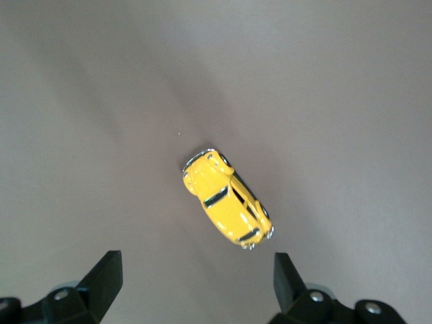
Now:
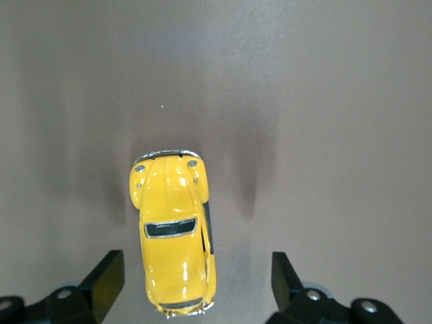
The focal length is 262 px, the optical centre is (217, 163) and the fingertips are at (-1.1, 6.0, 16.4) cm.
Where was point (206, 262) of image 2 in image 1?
[249, 206]
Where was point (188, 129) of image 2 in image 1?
[200, 137]
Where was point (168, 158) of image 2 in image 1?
[196, 161]
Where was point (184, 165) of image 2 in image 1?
[206, 160]
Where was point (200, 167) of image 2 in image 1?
[215, 156]
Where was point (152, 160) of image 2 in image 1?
[190, 166]
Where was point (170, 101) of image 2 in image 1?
[182, 128]
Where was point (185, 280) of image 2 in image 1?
[242, 220]
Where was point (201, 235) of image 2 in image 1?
[235, 193]
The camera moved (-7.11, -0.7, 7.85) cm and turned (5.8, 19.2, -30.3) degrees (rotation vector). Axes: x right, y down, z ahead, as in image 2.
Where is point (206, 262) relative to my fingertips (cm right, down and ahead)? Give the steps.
In image 1: (249, 206)
Lens distortion: small
Corrected for the turn = (249, 206) rotated by (-5.8, -19.2, 30.3) degrees = (129, 222)
Parallax in x = 129 - 206 = -77 px
Pixels from centre = 129 - 217 = -88 px
Depth = (focal length * move right - pixels from centre * move ahead) / parallax = (262 * (-7.11) - (-88) * 7.85) / (-77) = (-1862.82 - (-690.8)) / (-77) = -1172.02 / (-77) = 15.2 cm
Right of the camera = (x - centre x) * depth / focal length = (206 - 217) * 15.2 / 262 = -0.6 cm
Down from the camera = (y - centre y) * depth / focal length = (262 - 163) * 15.2 / 262 = 5.7 cm
From the fingertips = (right, down, depth) - fingertips = (-0.6, 5.7, 15.2) - (-1.1, 6.0, 16.4) = (0.5, -0.3, -1.2) cm
Between the fingers? yes
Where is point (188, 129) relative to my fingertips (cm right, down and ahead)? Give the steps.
In image 1: (200, 137)
Lens distortion: small
Corrected for the turn = (200, 137) rotated by (-5.8, -19.2, 30.3) degrees = (121, 132)
Parallax in x = 121 - 188 = -67 px
Pixels from centre = 121 - 217 = -96 px
Depth = (focal length * move right - pixels from centre * move ahead) / parallax = (262 * (-7.11) - (-96) * 7.85) / (-67) = (-1862.82 - (-753.6)) / (-67) = -1109.22 / (-67) = 16.6 cm
Right of the camera = (x - centre x) * depth / focal length = (188 - 217) * 16.6 / 262 = -1.8 cm
Down from the camera = (y - centre y) * depth / focal length = (129 - 163) * 16.6 / 262 = -2.2 cm
From the fingertips = (right, down, depth) - fingertips = (-1.8, -2.2, 16.6) - (-1.1, 6.0, 16.4) = (-0.7, -8.2, 0.2) cm
Between the fingers? no
